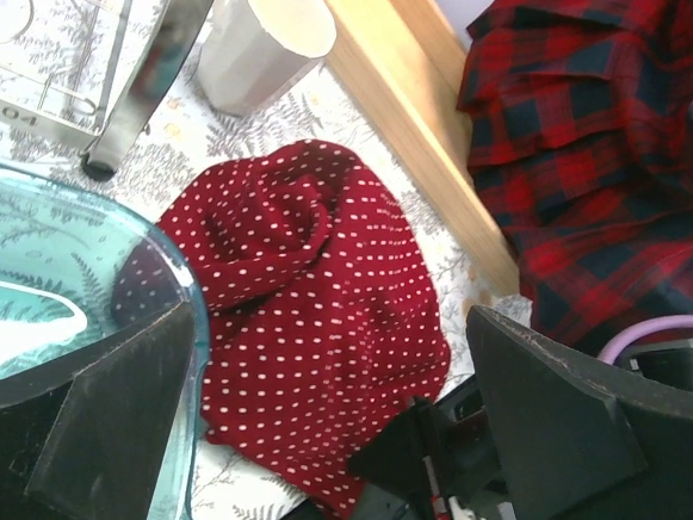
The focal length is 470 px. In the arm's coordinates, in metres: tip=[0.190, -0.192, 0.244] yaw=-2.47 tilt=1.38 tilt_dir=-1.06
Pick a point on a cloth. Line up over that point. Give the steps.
Cloth: pixel (297, 242)
Spot straight below the gripper: (111, 398)
Gap right in the picture ≈ 0.077 m
Gap up in the picture ≈ 0.103 m
Picture right, in the arm's axes = (cos(yaw), sin(yaw)) = (cos(-2.47), sin(-2.47)) = (-0.783, -0.622)
Picture up, in the arm's axes = (-sin(yaw), cos(yaw)) = (0.622, -0.783)
Move = gap right * picture right + gap up * picture up = 0.077 * (-0.783, -0.622) + 0.103 * (0.622, -0.783) = (0.004, -0.129) m
Target = tip + move = (0.190, -0.192) + (0.004, -0.129) = (0.194, -0.321) m
Distance to move = sqrt(0.004^2 + (-0.129)^2) = 0.129 m
Already lined up (within 0.02 m)? 0.129 >= 0.02, so no
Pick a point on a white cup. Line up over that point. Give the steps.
White cup: pixel (273, 31)
Spot straight below the gripper: (111, 398)
Gap right in the picture ≈ 0.034 m
Gap up in the picture ≈ 0.266 m
Picture right, in the arm's axes = (cos(yaw), sin(yaw)) = (cos(-2.47), sin(-2.47)) = (-0.783, -0.622)
Picture up, in the arm's axes = (-sin(yaw), cos(yaw)) = (0.622, -0.783)
Move = gap right * picture right + gap up * picture up = 0.034 * (-0.783, -0.622) + 0.266 * (0.622, -0.783) = (0.139, -0.229) m
Target = tip + move = (0.190, -0.192) + (0.139, -0.229) = (0.329, -0.421) m
Distance to move = sqrt(0.139^2 + (-0.229)^2) = 0.268 m
Already lined up (within 0.02 m)? 0.268 >= 0.02, so no
